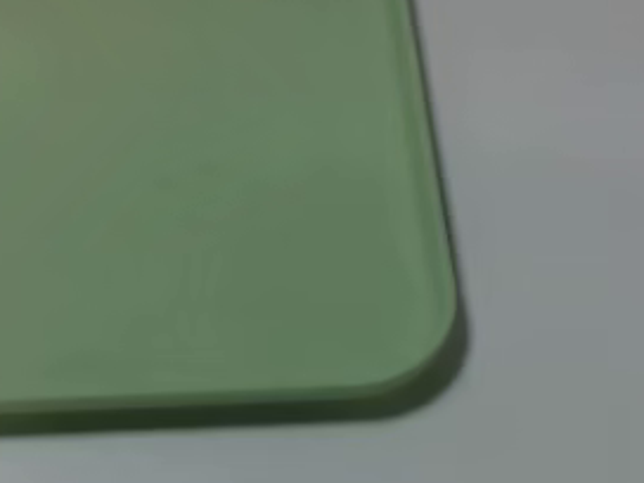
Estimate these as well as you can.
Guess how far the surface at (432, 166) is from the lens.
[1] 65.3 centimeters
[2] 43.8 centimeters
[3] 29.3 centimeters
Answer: 2
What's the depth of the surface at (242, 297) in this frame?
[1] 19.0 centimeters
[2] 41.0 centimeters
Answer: 2
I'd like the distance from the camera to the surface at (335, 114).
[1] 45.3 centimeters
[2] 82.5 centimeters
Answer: 1
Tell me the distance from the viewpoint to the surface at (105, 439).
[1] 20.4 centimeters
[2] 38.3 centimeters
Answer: 2
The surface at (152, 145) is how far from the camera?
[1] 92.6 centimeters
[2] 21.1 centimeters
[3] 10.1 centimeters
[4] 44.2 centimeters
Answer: 4
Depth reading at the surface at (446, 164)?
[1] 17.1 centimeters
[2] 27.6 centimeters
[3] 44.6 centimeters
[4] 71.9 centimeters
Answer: 3
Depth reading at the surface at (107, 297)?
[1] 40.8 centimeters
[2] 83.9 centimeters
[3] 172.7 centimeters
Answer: 1
